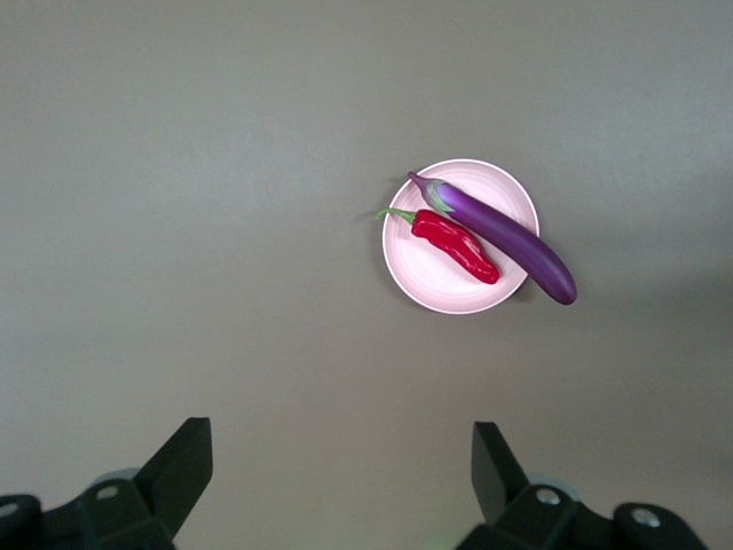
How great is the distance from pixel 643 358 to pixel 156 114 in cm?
73.8

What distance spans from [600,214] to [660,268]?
0.359ft

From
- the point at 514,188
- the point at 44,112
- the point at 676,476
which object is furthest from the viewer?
the point at 676,476

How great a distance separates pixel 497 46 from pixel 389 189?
22.0cm

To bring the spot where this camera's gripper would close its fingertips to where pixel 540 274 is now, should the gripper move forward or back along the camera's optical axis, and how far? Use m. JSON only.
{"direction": "forward", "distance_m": 0.365}

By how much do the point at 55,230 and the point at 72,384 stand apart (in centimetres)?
23.1

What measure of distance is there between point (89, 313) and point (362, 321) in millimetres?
398

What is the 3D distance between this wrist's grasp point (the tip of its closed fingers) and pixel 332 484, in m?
0.562

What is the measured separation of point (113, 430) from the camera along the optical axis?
673mm

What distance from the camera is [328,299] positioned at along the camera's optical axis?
0.619m

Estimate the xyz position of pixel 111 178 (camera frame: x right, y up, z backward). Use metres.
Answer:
(-0.355, 0.140, -0.605)

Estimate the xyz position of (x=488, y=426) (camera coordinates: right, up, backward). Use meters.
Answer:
(0.038, -0.048, -0.144)

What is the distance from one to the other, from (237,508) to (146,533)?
0.693 meters

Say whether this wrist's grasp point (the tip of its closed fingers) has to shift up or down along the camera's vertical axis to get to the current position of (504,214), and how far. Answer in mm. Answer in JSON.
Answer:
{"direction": "up", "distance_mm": 142}

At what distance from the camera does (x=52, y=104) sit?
59.2 centimetres

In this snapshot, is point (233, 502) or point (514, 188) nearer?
point (514, 188)

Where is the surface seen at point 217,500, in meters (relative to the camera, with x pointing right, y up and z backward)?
(-0.237, -0.341, -0.683)

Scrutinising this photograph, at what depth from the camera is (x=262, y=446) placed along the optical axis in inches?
26.13

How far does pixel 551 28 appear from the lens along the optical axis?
541 millimetres

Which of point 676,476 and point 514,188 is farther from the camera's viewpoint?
point 676,476

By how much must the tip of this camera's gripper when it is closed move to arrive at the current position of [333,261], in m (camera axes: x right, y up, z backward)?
(-0.039, 0.087, -0.445)

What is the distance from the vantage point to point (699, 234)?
22.58 inches

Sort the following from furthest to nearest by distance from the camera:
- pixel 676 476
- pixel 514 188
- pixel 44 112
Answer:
pixel 676 476, pixel 44 112, pixel 514 188

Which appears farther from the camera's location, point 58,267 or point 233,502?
point 233,502

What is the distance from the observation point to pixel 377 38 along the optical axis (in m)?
0.555

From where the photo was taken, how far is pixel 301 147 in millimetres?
584

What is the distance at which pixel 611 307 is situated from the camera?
1.957ft
